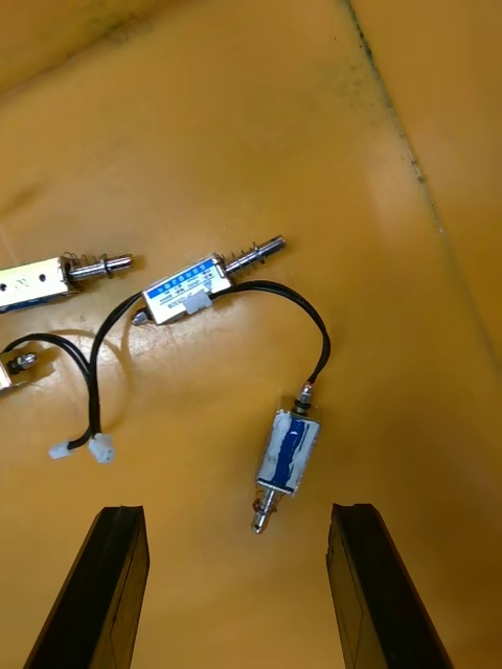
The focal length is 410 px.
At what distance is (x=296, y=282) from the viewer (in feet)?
0.497

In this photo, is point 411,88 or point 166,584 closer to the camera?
point 411,88

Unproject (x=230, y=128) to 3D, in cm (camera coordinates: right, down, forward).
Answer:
(-0.4, -7.2, 14.9)

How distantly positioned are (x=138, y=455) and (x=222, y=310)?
0.066 metres

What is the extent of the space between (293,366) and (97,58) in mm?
136

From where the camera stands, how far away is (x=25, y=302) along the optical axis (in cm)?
14.8

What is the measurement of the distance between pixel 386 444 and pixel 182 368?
0.082 meters

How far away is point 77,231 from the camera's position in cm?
15.7

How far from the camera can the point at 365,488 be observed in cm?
15.5

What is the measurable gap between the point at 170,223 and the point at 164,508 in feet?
0.366

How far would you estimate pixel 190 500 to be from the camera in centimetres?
16.2

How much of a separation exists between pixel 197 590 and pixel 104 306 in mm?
120

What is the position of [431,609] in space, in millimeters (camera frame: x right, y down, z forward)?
(74, 111, 157)

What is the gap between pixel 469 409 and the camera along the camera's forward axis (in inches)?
5.90

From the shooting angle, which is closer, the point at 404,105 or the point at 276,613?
the point at 404,105

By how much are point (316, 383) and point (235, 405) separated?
3.2 centimetres

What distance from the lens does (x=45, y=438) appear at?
0.164 m

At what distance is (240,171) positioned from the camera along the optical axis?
150mm

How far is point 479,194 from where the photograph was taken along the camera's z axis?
13.4cm

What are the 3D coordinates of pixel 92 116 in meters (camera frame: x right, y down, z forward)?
(-0.056, -0.078, 0.153)
